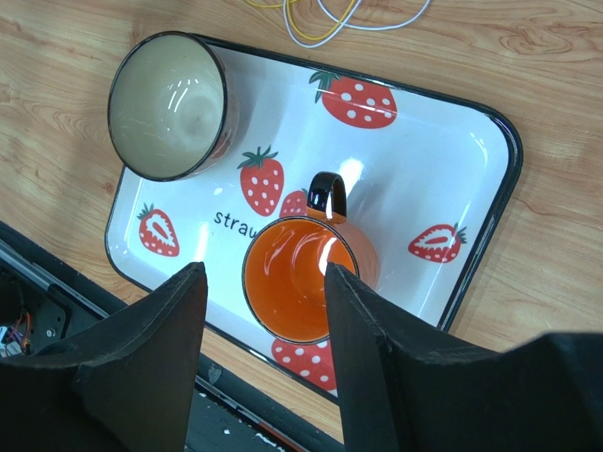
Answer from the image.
(1) Depth estimate for the spot at (382, 339), please.
(1) 0.078 meters
(2) 0.019 meters
(3) 0.039 meters
Solution: 1
(2) How far from the camera would you say the spot at (321, 271) is?
(1) 0.167 meters
(2) 0.342 meters
(3) 0.082 meters
Solution: 2
(3) Say which is nearer to the lens: the spot at (501, 240) or the spot at (92, 227).
(1) the spot at (501, 240)
(2) the spot at (92, 227)
Solution: 1
(4) i need the depth for the tray at pixel (446, 205)
(1) 0.168 meters
(2) 0.636 meters
(3) 0.087 meters
(4) 0.327 meters
Solution: 4
(5) Work out how far the spot at (58, 290) is from the camera's viewpoint.
(1) 1.448 meters
(2) 0.839 meters
(3) 2.500 meters
(4) 0.486 meters
Solution: 4
(6) Report the point-to-point distance between the tray at pixel (446, 205) and the spot at (321, 271).
(1) 0.239 meters
(2) 0.514 meters
(3) 0.112 meters
Solution: 3
